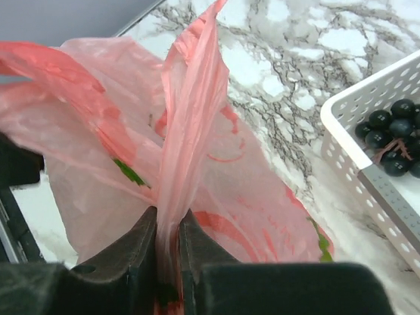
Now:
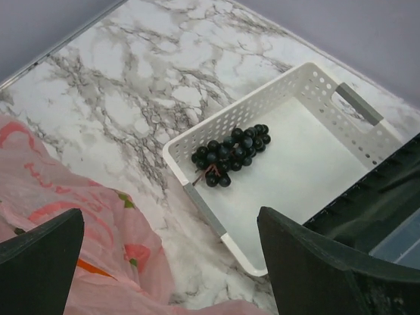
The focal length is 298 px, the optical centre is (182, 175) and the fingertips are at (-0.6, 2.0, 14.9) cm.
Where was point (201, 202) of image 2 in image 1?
[399, 198]
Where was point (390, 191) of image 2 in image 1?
out of view
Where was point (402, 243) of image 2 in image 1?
out of view
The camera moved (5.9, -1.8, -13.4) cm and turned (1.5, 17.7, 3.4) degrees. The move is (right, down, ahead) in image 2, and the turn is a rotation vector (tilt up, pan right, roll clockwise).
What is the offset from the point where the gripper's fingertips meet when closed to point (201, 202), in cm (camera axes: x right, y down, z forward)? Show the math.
Match in image 1: (399, 198)
Lens distortion: small
Without the rotation = (399, 198) rotated by (-1.5, -17.7, -3.4) degrees = (282, 193)
Disparity in x = 282 - 201 = 81 px
Pixels from centre = 282 - 182 = 100 px
Depth = (focal length × move right - pixels from centre × move ahead) / disparity = (298 × 5.9 - 100 × (-13.4)) / 81 = (1758.2 - (-1340)) / 81 = 3098.2 / 81 = 38.2 cm
Right of the camera = (x - centre x) × depth / focal length = (201 - 182) × 38.2 / 298 = 2.4 cm
Down from the camera = (y - centre y) × depth / focal length = (202 - 175) × 38.2 / 298 = 3.5 cm
From the fingertips = (right, down, depth) - fingertips = (2.4, 3.5, 38.2) - (-0.6, 2.0, 14.9) = (3.0, 1.5, 23.3) cm
Between the fingers? no
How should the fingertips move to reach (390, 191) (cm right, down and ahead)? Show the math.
Match in image 1: out of view, so can't triangulate
Estimated depth ≈ 29.7 cm
Right of the camera ≈ 21.0 cm
Down from the camera ≈ 1.7 cm
From the fingertips = (right, down, depth) - fingertips = (21.0, 1.7, 29.7) - (-0.6, 2.0, 14.9) = (21.6, -0.3, 14.8) cm
Between the fingers? no
